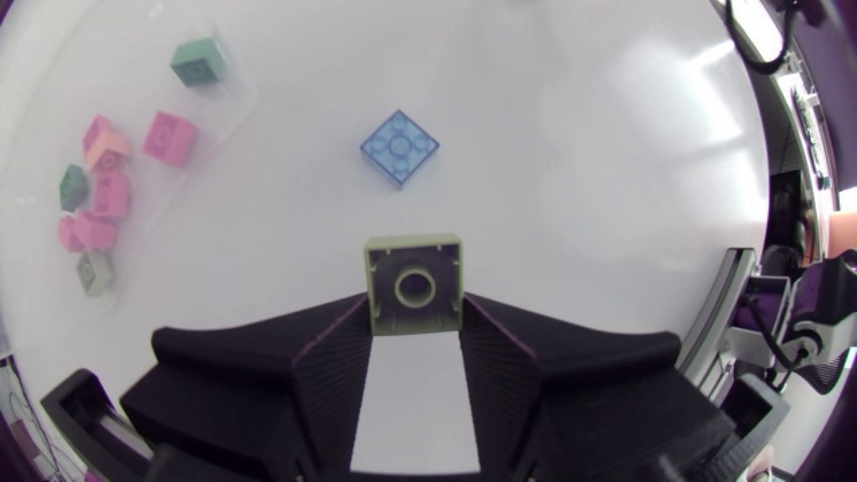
To grasp the light blue brick at 399,146, what opening width is needed (inches)?
1.2 inches

